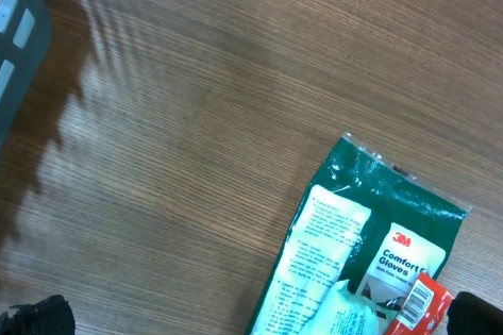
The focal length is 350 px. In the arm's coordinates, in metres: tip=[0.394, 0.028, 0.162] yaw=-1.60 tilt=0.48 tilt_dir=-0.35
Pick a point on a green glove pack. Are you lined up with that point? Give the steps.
Green glove pack: pixel (353, 287)
Spot straight below the gripper: (230, 235)
Offset right in the picture ≈ 0.096 m
Offset up in the picture ≈ -0.040 m
Picture right, in the arm's axes = (cos(yaw), sin(yaw)) = (cos(-1.60), sin(-1.60)) = (-0.029, -1.000)
Picture up, in the arm's axes = (-sin(yaw), cos(yaw)) = (1.000, -0.029)
Move = offset right × picture right + offset up × picture up = 0.096 × (-0.029, -1.000) + (-0.040) × (1.000, -0.029) = (-0.043, -0.095) m
Target = tip + move = (0.394, 0.028) + (-0.043, -0.095) = (0.351, -0.067) m
Length of the move = √((-0.043)² + (-0.095)²) = 0.104 m
Lined up (within 0.02 m)? 0.104 ≥ 0.02, so no
